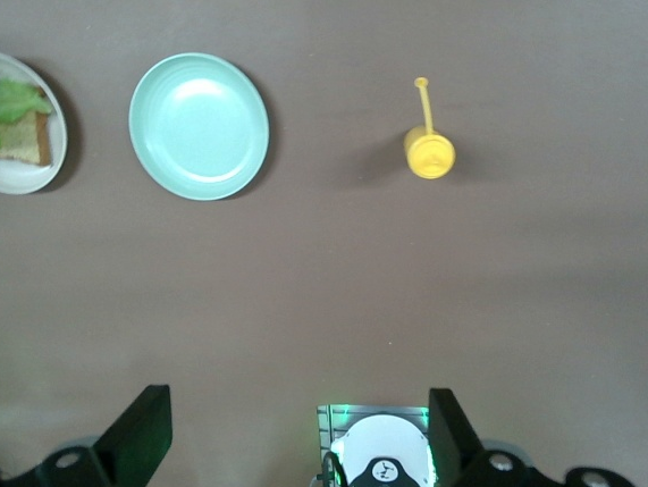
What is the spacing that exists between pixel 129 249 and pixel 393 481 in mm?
532

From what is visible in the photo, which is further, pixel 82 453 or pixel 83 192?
pixel 83 192

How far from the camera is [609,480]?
0.307ft

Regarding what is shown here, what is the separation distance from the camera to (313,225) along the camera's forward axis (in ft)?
2.150

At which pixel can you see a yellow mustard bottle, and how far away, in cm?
(429,151), 45.2 cm

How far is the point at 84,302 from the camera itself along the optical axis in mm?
755

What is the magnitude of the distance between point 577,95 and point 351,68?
0.961 ft

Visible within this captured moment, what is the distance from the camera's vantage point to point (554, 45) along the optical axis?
1.755ft

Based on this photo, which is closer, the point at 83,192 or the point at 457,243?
the point at 457,243

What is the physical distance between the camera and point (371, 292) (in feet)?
2.223

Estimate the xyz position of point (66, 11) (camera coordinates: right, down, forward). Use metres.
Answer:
(-0.356, -0.320, 0.605)

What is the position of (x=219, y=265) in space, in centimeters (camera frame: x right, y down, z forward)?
(-16.5, 3.4, 69.7)

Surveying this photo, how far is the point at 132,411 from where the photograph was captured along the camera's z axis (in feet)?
0.428

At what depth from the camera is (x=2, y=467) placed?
2.971 feet

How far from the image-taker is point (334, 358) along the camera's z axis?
724 mm

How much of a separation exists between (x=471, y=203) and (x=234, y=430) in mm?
573

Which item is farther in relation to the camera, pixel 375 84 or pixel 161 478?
pixel 161 478

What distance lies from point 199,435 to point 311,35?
2.313 ft

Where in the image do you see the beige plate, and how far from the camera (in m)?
[11, 181], 0.682 m

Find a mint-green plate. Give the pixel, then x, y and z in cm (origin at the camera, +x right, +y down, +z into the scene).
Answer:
(200, 126), at (-17.6, -16.6, 62.5)
